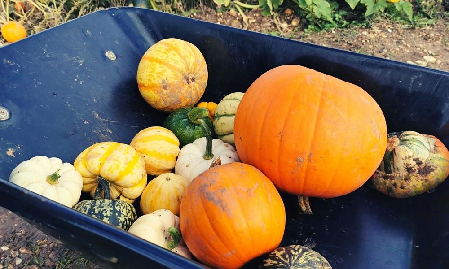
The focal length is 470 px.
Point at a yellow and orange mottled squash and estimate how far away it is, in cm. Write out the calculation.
Location: (172, 75)
Edge pixels: (155, 108), (189, 42)
Span in pixels = sqrt((189 - 155)**2 + (108 - 42)**2) = 74 px
Real span ~ 14.8 cm
Distance from the camera = focal length * real span / span in pixels = 470 * 14.8 / 74 = 94.0 cm
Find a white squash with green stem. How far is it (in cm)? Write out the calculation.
Location: (203, 153)
Edge pixels: (174, 173), (220, 140)
Span in pixels = sqrt((220 - 174)**2 + (173 - 140)**2) = 57 px
Real span ~ 10.4 cm
Distance from the camera = focal length * real span / span in pixels = 470 * 10.4 / 57 = 85.8 cm
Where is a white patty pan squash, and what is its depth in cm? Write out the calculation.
Location: (50, 179)
Edge pixels: (15, 167), (80, 189)
Span in pixels = sqrt((80 - 15)**2 + (189 - 167)**2) = 69 px
Real span ~ 10.9 cm
Distance from the camera = focal length * real span / span in pixels = 470 * 10.9 / 69 = 74.2 cm
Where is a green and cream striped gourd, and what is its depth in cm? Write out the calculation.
Location: (108, 208)
Edge pixels: (81, 201), (135, 220)
Span in pixels = sqrt((135 - 81)**2 + (220 - 201)**2) = 57 px
Real span ~ 9.1 cm
Distance from the camera = focal length * real span / span in pixels = 470 * 9.1 / 57 = 75.0 cm
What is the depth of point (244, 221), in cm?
64.1
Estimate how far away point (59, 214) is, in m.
0.592
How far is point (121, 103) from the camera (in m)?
0.965
